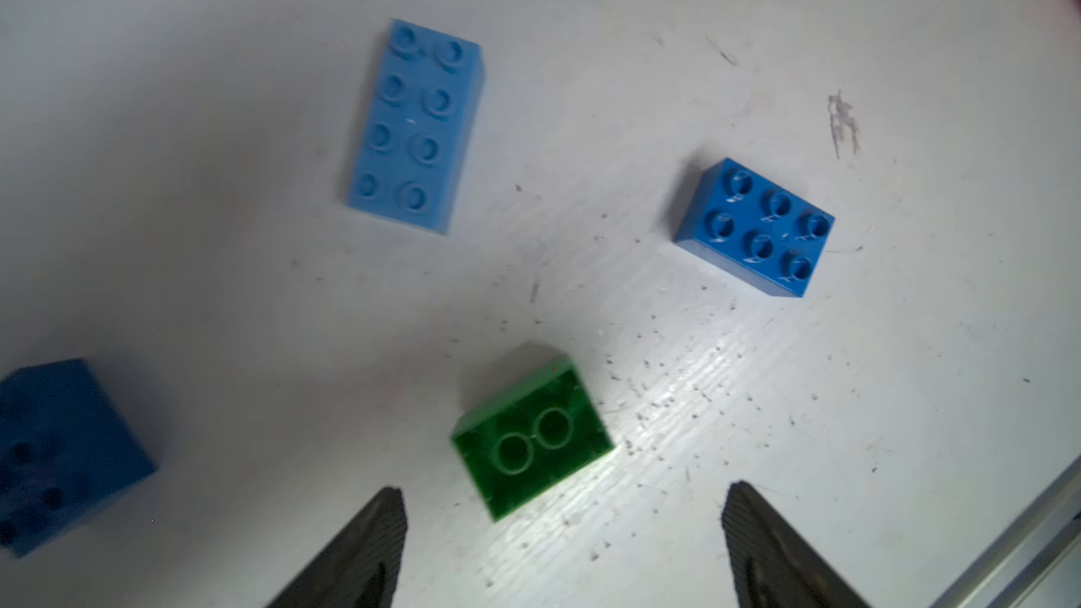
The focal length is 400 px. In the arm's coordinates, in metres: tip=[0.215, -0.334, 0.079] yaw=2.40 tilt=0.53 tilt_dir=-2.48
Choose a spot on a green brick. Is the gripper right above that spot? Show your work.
Green brick: at (534, 433)
Where the gripper would land: (545, 437)
Offset right in the picture ~ -0.004 m
Offset up in the picture ~ 0.002 m
Picture right, in the arm's axes = (cos(yaw), sin(yaw)) = (cos(2.40), sin(2.40)) = (-0.737, 0.675)
Picture up, in the arm's axes = (-sin(yaw), cos(yaw)) = (-0.675, -0.737)
Move = offset right * picture right + offset up * picture up = -0.004 * (-0.737, 0.675) + 0.002 * (-0.675, -0.737) = (0.002, -0.004) m
Goal = tip + move = (0.215, -0.334) + (0.002, -0.004) = (0.217, -0.338) m
Length of the move = sqrt(0.002**2 + (-0.004)**2) = 0.004 m
Lined up (within 0.02 m)? 0.004 < 0.02, so yes
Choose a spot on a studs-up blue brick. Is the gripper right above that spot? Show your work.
Studs-up blue brick: at (752, 228)
Where the gripper would land: (545, 437)
Offset right in the picture ~ 0.076 m
Offset up in the picture ~ 0.070 m
Picture right, in the arm's axes = (cos(yaw), sin(yaw)) = (cos(2.40), sin(2.40)) = (-0.737, 0.675)
Picture up, in the arm's axes = (-sin(yaw), cos(yaw)) = (-0.675, -0.737)
Move = offset right * picture right + offset up * picture up = 0.076 * (-0.737, 0.675) + 0.070 * (-0.675, -0.737) = (-0.103, 0.000) m
Goal = tip + move = (0.215, -0.334) + (-0.103, 0.000) = (0.112, -0.334) m
Length of the move = sqrt((-0.103)**2 + 0.000**2) = 0.103 m
Lined up (within 0.02 m)? 0.103 >= 0.02, so no
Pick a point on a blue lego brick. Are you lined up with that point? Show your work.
Blue lego brick: at (432, 69)
Where the gripper would land: (545, 437)
Offset right in the picture ~ -0.041 m
Offset up in the picture ~ 0.121 m
Picture right, in the arm's axes = (cos(yaw), sin(yaw)) = (cos(2.40), sin(2.40)) = (-0.737, 0.675)
Picture up, in the arm's axes = (-sin(yaw), cos(yaw)) = (-0.675, -0.737)
Move = offset right * picture right + offset up * picture up = -0.041 * (-0.737, 0.675) + 0.121 * (-0.675, -0.737) = (-0.051, -0.117) m
Goal = tip + move = (0.215, -0.334) + (-0.051, -0.117) = (0.164, -0.451) m
Length of the move = sqrt((-0.051)**2 + (-0.117)**2) = 0.128 m
Lined up (within 0.02 m)? 0.128 >= 0.02, so no
